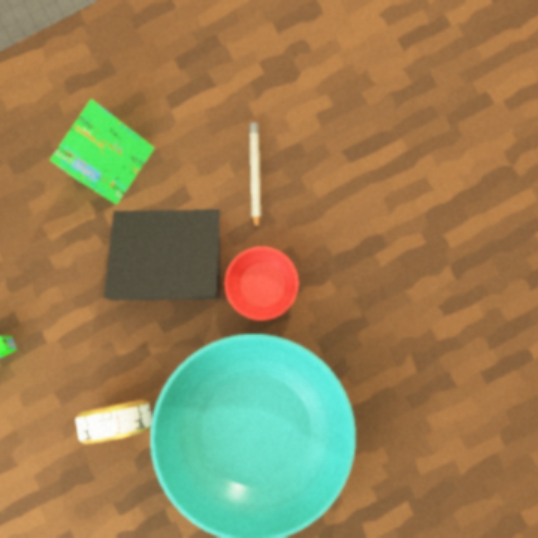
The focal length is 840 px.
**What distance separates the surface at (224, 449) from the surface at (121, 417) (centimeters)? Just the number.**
14.1

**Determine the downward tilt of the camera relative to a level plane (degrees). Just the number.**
84

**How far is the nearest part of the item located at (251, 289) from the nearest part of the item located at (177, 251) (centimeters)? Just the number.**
0.9

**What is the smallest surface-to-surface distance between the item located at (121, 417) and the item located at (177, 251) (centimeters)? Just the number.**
12.1

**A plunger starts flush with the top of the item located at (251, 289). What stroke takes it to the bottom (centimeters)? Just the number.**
2.7

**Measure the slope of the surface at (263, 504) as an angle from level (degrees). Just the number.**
38

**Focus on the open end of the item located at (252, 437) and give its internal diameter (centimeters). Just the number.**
22.6

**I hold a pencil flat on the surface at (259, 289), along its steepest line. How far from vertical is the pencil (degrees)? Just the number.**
90

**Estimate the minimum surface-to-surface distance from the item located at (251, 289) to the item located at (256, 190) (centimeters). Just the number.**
3.3

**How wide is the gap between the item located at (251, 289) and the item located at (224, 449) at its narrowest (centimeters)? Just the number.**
2.5

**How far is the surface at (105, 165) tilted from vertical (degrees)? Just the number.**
39

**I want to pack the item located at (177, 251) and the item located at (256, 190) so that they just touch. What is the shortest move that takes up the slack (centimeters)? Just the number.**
4.1

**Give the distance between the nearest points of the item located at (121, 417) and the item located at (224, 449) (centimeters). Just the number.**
0.7

